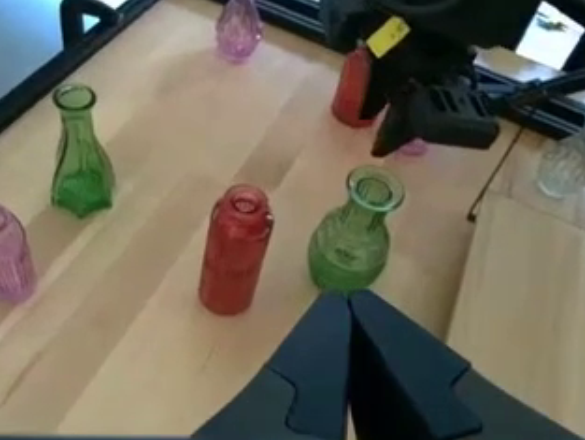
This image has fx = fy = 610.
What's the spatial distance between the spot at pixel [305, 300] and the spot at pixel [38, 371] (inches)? 9.5 in
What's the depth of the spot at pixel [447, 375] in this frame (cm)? 7.2 cm
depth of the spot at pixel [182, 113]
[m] 0.713 m
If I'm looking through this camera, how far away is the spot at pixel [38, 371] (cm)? 48.8 cm
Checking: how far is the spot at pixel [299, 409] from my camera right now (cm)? 6.4 cm
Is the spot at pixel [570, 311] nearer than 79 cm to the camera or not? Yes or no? Yes
